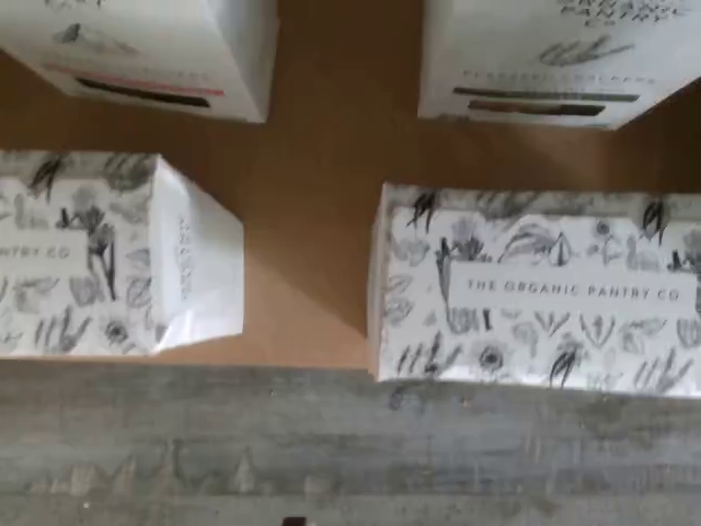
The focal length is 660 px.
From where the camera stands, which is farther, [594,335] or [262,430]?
[262,430]

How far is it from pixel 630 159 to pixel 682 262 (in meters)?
0.208

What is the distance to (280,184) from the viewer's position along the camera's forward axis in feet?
1.299

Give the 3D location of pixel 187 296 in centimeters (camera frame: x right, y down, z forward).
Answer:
(-6.1, 0.7, 23.3)

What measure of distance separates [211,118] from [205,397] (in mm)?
190

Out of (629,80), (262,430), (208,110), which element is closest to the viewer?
(629,80)

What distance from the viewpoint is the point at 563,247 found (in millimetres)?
208

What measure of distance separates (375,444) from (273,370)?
8.8cm

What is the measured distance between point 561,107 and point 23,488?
42.0cm

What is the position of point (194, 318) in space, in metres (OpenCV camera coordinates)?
(-0.063, 0.016, 0.251)

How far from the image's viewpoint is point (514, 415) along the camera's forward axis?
1.530 feet

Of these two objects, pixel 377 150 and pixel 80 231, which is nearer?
pixel 80 231

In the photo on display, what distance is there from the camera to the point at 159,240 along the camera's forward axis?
0.210 metres

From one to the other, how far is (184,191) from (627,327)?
0.156m

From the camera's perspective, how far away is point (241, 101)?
35.3 centimetres

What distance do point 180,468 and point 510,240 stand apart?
1.091 ft

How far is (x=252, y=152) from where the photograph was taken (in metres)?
0.395

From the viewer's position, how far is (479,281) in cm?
20.8

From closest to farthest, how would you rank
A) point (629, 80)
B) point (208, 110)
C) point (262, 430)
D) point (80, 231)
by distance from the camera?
1. point (80, 231)
2. point (629, 80)
3. point (208, 110)
4. point (262, 430)

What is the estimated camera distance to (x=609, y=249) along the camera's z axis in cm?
20.9

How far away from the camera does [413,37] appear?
0.397 m

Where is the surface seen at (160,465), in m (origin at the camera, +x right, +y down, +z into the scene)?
(-0.137, 0.130, 0.455)

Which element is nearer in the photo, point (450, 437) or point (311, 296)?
point (311, 296)
